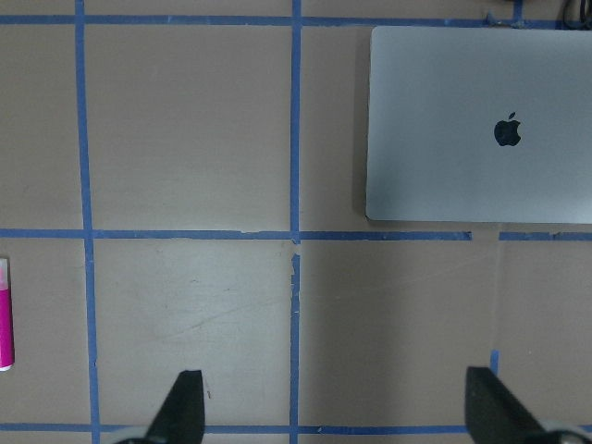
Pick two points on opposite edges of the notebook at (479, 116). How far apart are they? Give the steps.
Actual size ≈ 21.2 cm
Opposite edges: (478, 222), (481, 29)
Size in the image = √((481 - 478)² + (222 - 29)²) = 193 px
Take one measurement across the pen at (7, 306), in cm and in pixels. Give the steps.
Actual size ≈ 13.3 cm
Opposite edges: (7, 258), (7, 370)
Size in the image = 370 - 258 = 112 px
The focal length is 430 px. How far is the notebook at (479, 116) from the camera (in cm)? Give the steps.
Distance from the camera = focal length × actual size / size in the image = 430 × 21.2 / 193 = 47.2 cm
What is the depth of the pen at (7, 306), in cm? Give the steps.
Distance from the camera = focal length × actual size / size in the image = 430 × 13.3 / 112 = 51.1 cm
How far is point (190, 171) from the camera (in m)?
0.484
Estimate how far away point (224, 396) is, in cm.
51.4
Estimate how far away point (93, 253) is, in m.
0.494
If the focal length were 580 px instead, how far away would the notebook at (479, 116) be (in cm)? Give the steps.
Distance from the camera = focal length × actual size / size in the image = 580 × 21.2 / 193 = 63.7 cm
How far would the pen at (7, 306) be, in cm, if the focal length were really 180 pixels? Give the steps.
Distance from the camera = focal length × actual size / size in the image = 180 × 13.3 / 112 = 21.4 cm
